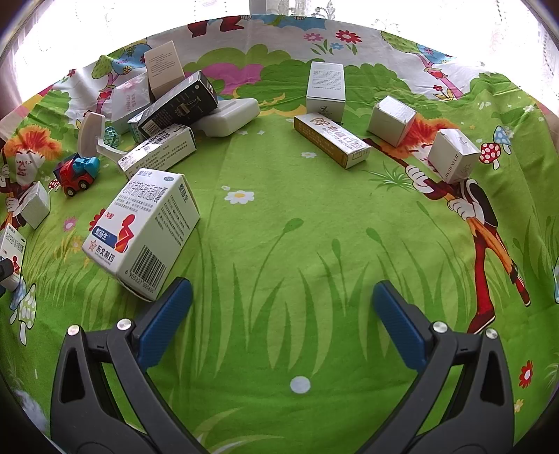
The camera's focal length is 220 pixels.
<question>Along the viewing direction, how far away is the black box @ x=175, y=105?</question>
<answer>about 17.1 cm</answer>
<question>Quick one: depth of the spot at x=172, y=105?</question>
<answer>about 16.9 cm</answer>
<question>Could you tell me how far apart the spot at x=234, y=373 and the gold box @ x=332, y=140 really are?</question>
<answer>about 18.4 cm</answer>
<question>So how far away from us is the spot at x=406, y=190 in this picture?</question>
<answer>about 16.2 cm</answer>
<question>Which one is more distant from the lens: the spot at x=363, y=96 or the spot at x=452, y=201?</question>
<answer>the spot at x=363, y=96</answer>
<question>How far is the gold box @ x=332, y=140 from me, looking through this camera?</question>
<answer>about 17.5 cm</answer>
<question>how far away is the black box @ x=175, y=105 from the spot at x=243, y=34</question>
<answer>about 21.7 cm</answer>
<question>Of the spot at x=243, y=34 and the spot at x=167, y=300, which has the smaller depth?</question>
<answer>the spot at x=167, y=300</answer>
